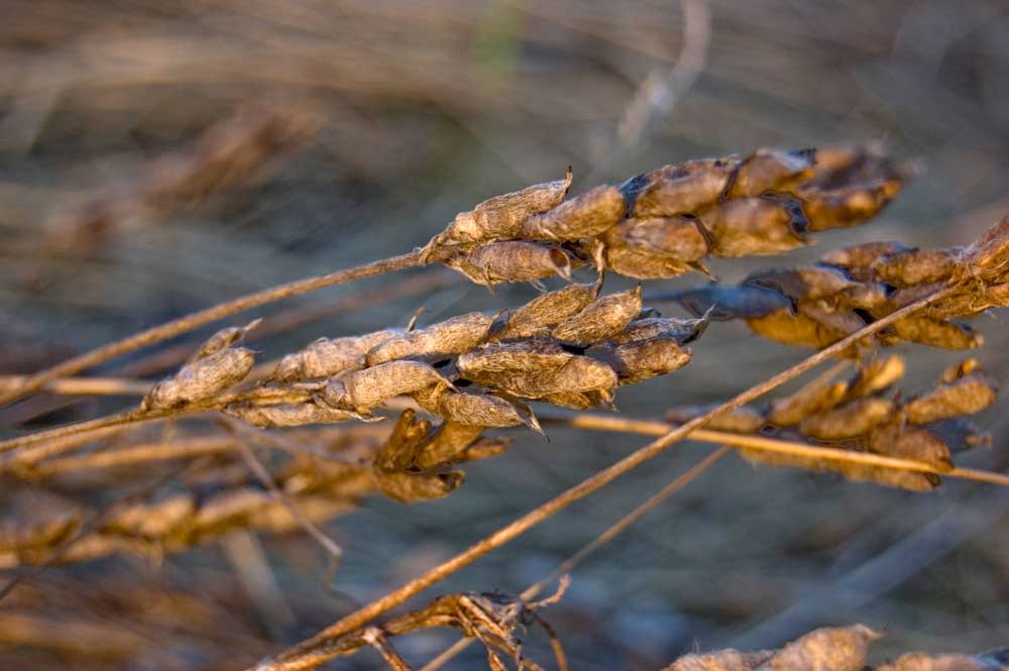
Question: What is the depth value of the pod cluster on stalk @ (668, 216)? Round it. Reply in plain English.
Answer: The camera depth at the pod cluster on stalk @ (668, 216) is 0.15 m.

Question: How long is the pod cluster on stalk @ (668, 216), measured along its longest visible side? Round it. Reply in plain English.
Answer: The longest visible dimension of the pod cluster on stalk @ (668, 216) is 0.05 m.

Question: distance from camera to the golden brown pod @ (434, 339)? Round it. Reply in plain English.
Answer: Relative to the camera, the golden brown pod @ (434, 339) sits at a depth of 0.16 m.

